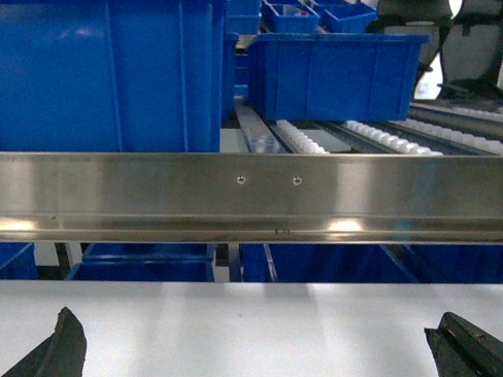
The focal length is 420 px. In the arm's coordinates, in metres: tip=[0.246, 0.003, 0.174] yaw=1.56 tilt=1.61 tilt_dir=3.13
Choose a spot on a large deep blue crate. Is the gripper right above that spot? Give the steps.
Large deep blue crate: pixel (12, 66)
Where the gripper would land: below the image
Error right in the image ~ -0.206 m
Error up in the image ~ 0.348 m
Image right, in the arm's axes = (cos(yaw), sin(yaw)) = (cos(1.56), sin(1.56)) = (0.011, 1.000)
Image up, in the arm's axes = (-sin(yaw), cos(yaw)) = (-1.000, 0.011)
Move = error right * image right + error up * image up = -0.206 * (0.011, 1.000) + 0.348 * (-1.000, 0.011) = (-0.350, -0.202) m
New position = tip + move = (0.246, 0.003) + (-0.350, -0.202) = (-0.104, -0.199) m
Distance to move = sqrt((-0.350)**2 + (-0.202)**2) = 0.404 m
Lined up (within 0.02 m)? 0.404 >= 0.02, so no
